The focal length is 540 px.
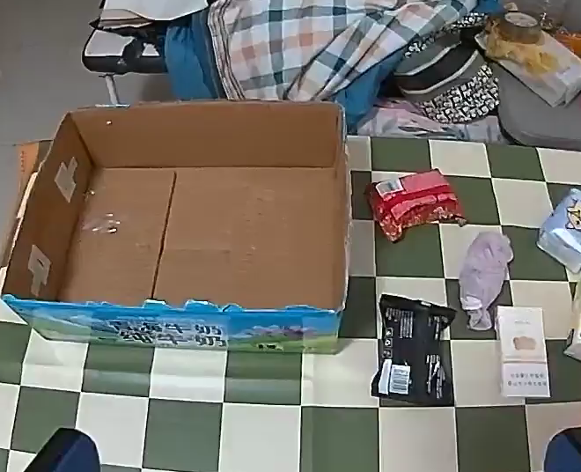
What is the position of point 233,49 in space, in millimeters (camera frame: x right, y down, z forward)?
(-129, -414, 1146)

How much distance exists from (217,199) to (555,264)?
0.411 metres

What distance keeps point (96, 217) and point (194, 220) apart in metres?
0.127

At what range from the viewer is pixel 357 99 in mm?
1145

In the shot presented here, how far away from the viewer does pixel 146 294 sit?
575mm

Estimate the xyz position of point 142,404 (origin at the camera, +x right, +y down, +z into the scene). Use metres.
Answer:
(-0.153, 0.170, 0.518)

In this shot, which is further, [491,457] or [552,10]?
[552,10]

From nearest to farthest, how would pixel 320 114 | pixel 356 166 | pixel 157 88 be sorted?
1. pixel 320 114
2. pixel 356 166
3. pixel 157 88

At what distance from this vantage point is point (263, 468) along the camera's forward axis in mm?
482

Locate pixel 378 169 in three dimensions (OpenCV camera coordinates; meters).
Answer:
(0.109, -0.084, 0.666)

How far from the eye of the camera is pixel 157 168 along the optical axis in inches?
26.27

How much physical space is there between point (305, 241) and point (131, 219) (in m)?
0.211

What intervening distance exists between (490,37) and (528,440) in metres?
0.992

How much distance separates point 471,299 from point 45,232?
468mm

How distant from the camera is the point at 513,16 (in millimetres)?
1128

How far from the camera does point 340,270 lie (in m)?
0.509

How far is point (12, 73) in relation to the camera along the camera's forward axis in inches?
74.80

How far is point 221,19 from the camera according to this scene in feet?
3.693

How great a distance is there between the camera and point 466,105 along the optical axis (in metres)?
1.171

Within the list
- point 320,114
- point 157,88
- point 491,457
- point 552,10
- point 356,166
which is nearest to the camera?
point 491,457

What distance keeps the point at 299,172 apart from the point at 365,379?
266mm

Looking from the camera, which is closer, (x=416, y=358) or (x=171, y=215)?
(x=416, y=358)
